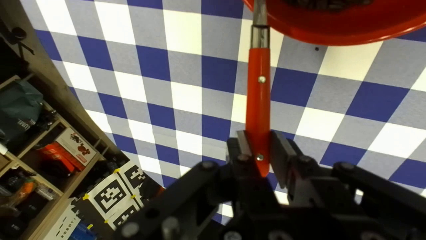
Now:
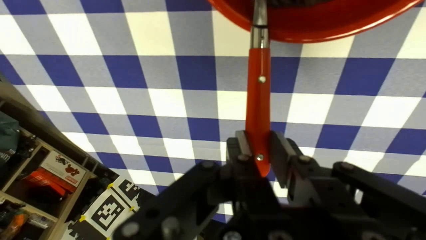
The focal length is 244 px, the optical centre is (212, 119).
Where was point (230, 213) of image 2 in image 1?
[229, 213]
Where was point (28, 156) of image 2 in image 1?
[46, 129]
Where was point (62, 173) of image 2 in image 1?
[74, 151]
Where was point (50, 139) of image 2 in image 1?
[68, 116]
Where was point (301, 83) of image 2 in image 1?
[314, 98]
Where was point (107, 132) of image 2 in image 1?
[126, 117]
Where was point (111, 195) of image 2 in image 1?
[116, 180]
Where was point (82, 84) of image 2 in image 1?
[112, 69]
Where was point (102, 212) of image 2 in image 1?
[105, 194]
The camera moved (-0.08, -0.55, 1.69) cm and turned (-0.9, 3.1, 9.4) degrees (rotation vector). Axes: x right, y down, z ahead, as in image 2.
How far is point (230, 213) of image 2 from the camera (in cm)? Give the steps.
In image 1: (229, 213)
Lens distortion: small
Corrected for the turn = (229, 213) rotated by (0.9, -3.1, -9.4) degrees = (230, 205)
Parallax in y = 205 - 213 = -8 px, too small to triangulate
Estimated depth ≈ 47.7 cm
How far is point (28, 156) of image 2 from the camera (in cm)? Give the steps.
In image 1: (46, 129)
Lens distortion: small
Corrected for the turn = (46, 129) rotated by (0.9, -3.1, -9.4) degrees = (30, 155)
Parallax in x = 30 - 28 = 2 px, too small to triangulate
Estimated depth ≈ 157.7 cm
